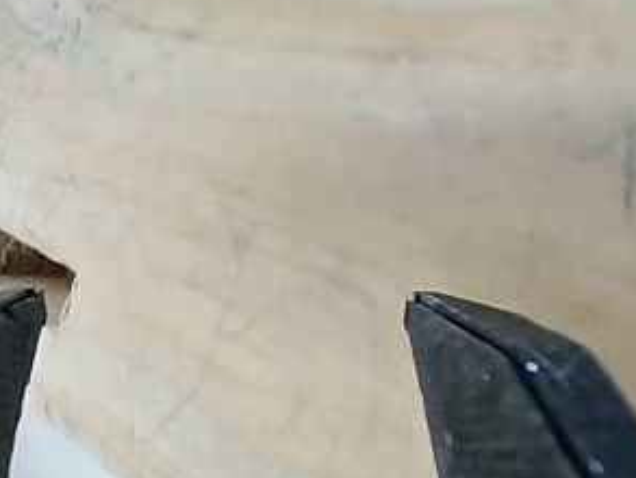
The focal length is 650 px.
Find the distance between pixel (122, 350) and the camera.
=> Approx. 0.146 m
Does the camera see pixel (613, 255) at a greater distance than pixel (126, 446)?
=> No
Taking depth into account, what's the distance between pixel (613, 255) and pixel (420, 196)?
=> Approx. 0.033 m
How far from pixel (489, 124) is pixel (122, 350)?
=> Approx. 0.091 m
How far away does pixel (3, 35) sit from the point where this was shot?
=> Approx. 0.188 m
